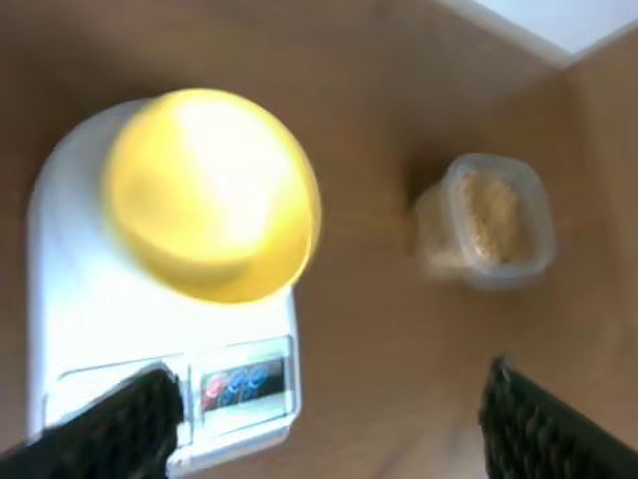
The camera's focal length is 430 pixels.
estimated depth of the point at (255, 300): 0.230 m
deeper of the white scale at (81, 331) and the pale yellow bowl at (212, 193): The pale yellow bowl
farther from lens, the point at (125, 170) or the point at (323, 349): The point at (323, 349)
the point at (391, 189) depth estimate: 0.437 m
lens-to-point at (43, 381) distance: 0.220 m
